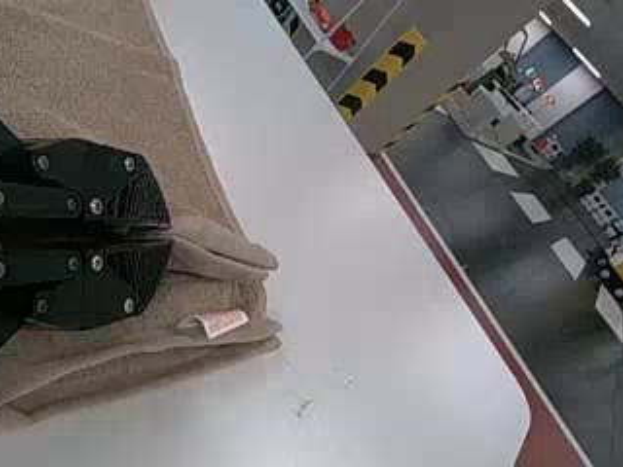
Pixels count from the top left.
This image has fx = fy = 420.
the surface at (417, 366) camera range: 36cm
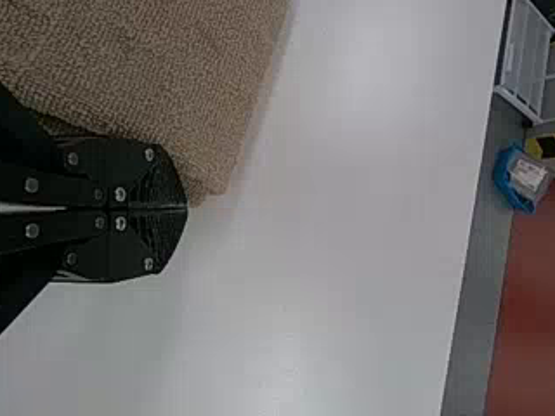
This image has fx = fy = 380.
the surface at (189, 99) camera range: 20cm
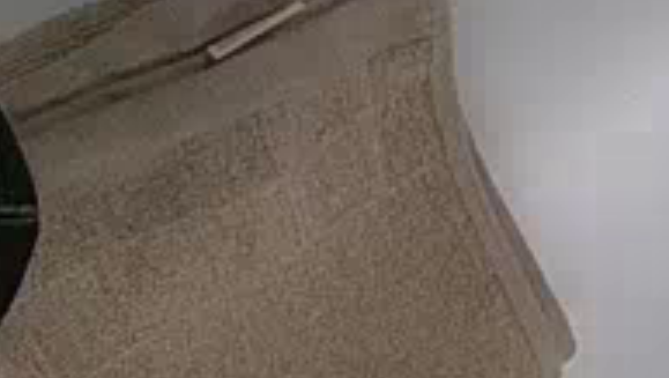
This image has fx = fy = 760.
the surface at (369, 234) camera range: 25cm
